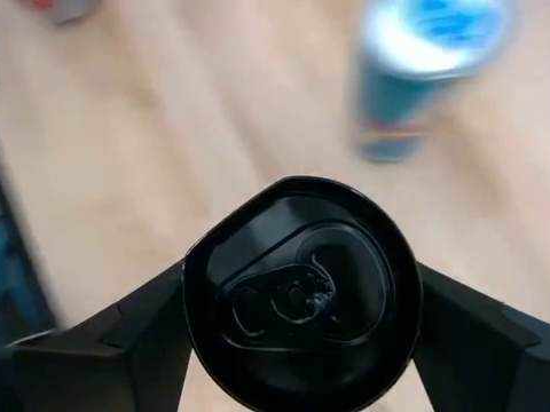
Q1. Tell me the distance from the viewpoint to the surface at (331, 167). Give it in inches.
A1. That's 10.5 in.

Q2. Depth comparison between the surface at (515, 182) and the surface at (71, 95): which is farther?
A2. My answer is the surface at (71, 95).

Q3. Which one is deeper in the image, the surface at (95, 340) or the surface at (246, 66)?
A3. The surface at (246, 66) sits farther back.

Q4. I'd like the distance from the camera to the surface at (59, 266). Give it in inches.
A4. Depth: 11.5 in.

Q5. Checking: how far is the surface at (525, 208) from my camera right now? Give it in inches.
A5. Depth: 9.7 in.

